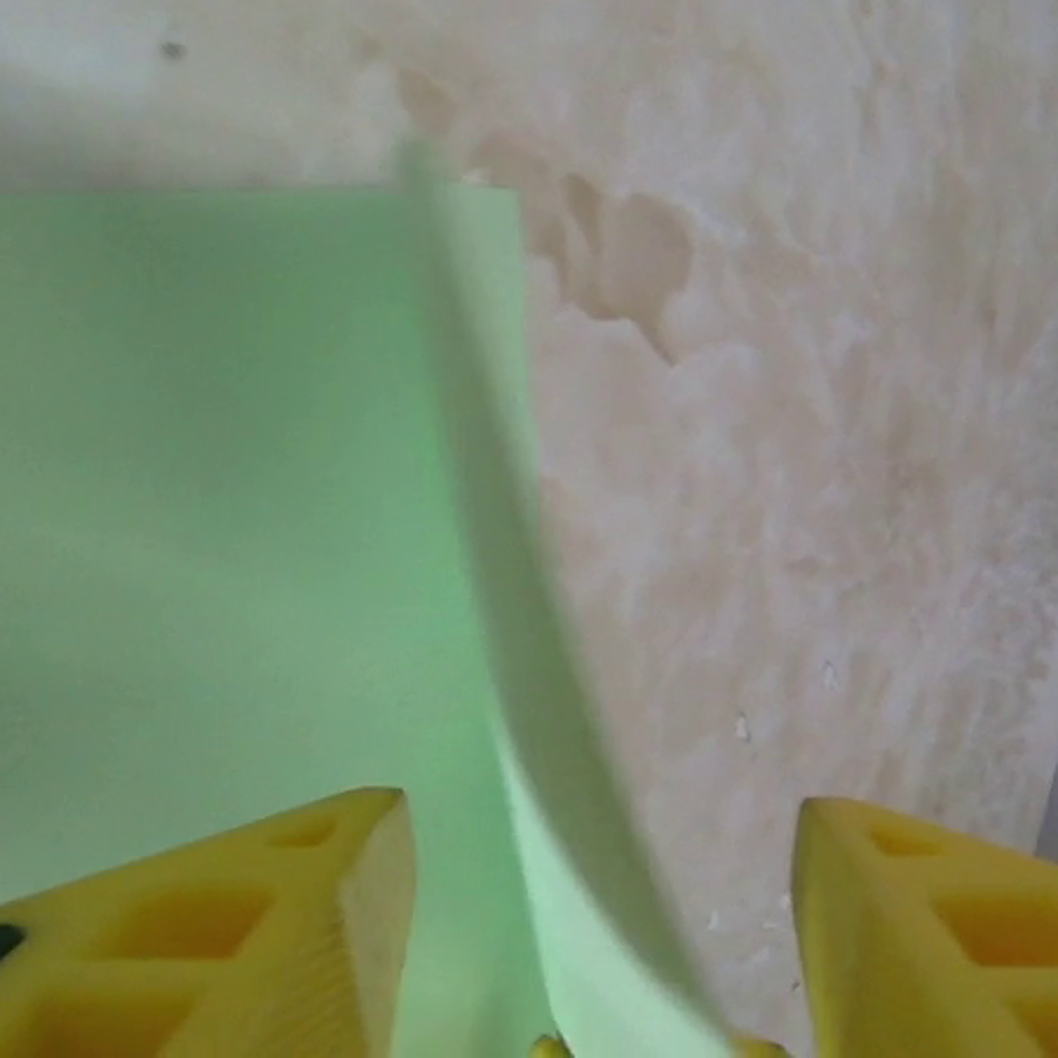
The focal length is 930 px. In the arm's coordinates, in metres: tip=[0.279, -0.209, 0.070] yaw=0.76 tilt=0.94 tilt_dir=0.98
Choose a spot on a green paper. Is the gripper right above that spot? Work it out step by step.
Green paper: pixel (146, 521)
Where the gripper would land: (277, 685)
Error right in the picture ≈ -0.015 m
Error up in the picture ≈ 0.027 m
Picture right, in the arm's axes = (cos(yaw), sin(yaw)) = (cos(0.76), sin(0.76)) = (0.725, 0.689)
Picture up, in the arm's axes = (-sin(yaw), cos(yaw)) = (-0.689, 0.725)
Move = error right · picture right + error up · picture up = -0.015 · (0.725, 0.689) + 0.027 · (-0.689, 0.725) = (-0.029, 0.009) m
Target = tip + move = (0.279, -0.209) + (-0.029, 0.009) = (0.250, -0.200) m
Distance to move = √((-0.029)² + 0.009²) = 0.030 m
Lined up (within 0.02 m)? 0.030 ≥ 0.02, so no
